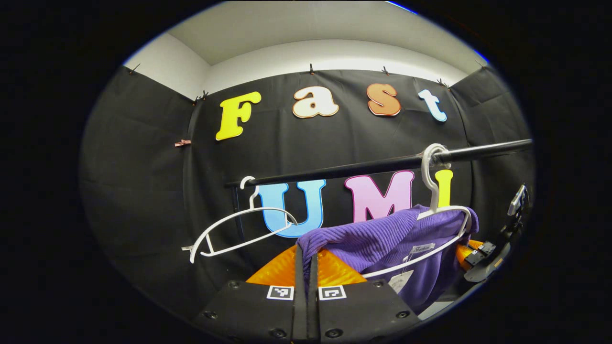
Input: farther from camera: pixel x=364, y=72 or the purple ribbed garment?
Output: pixel x=364, y=72
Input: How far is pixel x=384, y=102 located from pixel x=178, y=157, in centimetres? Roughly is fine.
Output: 130
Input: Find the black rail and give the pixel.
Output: x=372, y=167
